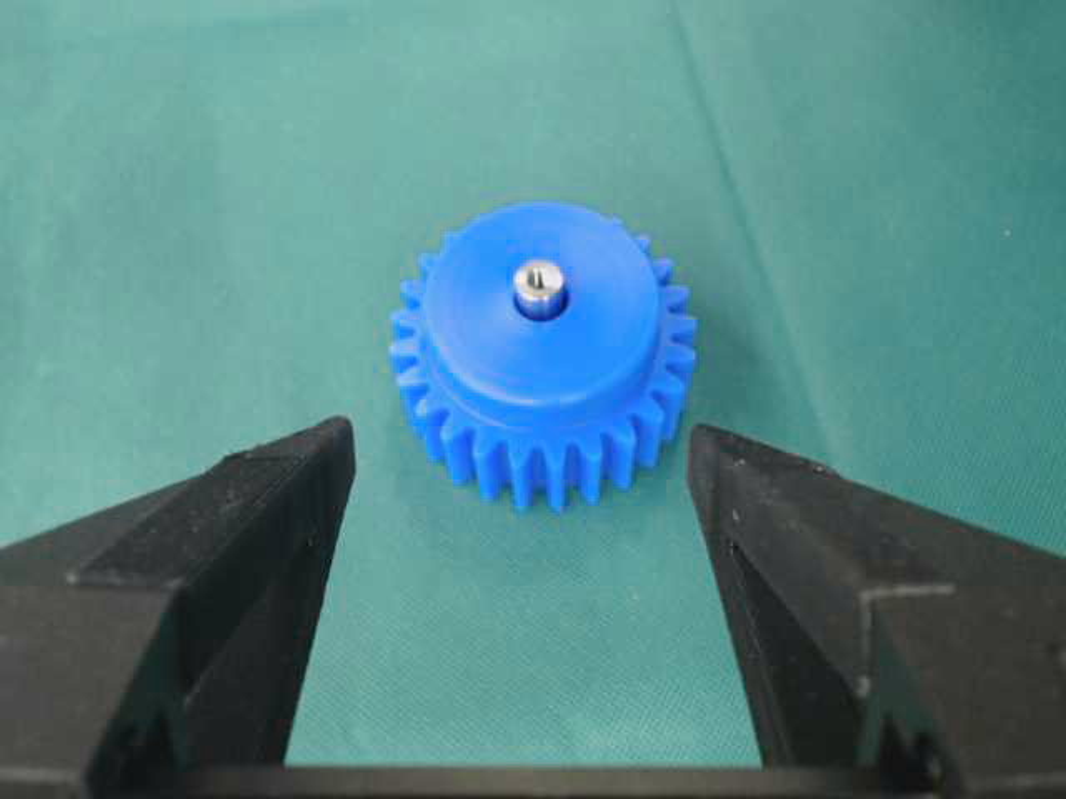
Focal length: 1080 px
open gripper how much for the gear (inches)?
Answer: 3.1 in
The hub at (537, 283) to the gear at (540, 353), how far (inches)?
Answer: 0.7 in
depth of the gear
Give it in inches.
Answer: 10.2 in
